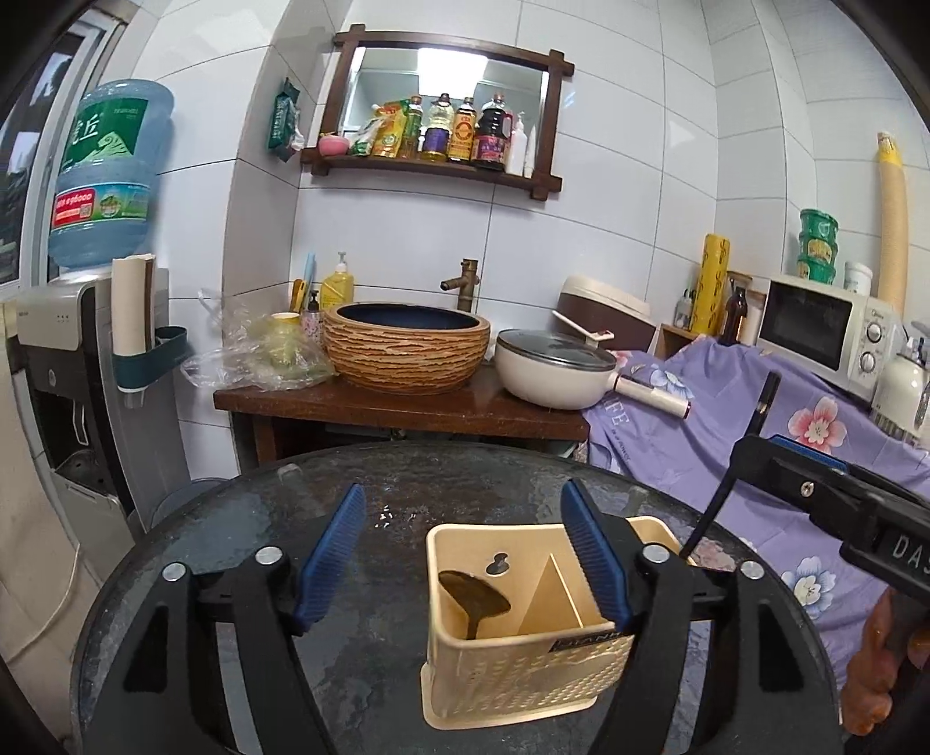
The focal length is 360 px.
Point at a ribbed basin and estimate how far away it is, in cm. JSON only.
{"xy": [411, 349], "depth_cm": 65.6}
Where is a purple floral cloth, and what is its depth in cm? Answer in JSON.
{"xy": [679, 457], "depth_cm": 66.0}
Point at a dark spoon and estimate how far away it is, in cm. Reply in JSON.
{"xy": [482, 601], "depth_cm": 18.2}
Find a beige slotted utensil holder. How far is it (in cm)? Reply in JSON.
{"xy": [544, 659], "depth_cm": 12.1}
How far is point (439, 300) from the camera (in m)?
1.057
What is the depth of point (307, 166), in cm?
84.7
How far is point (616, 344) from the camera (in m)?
0.895
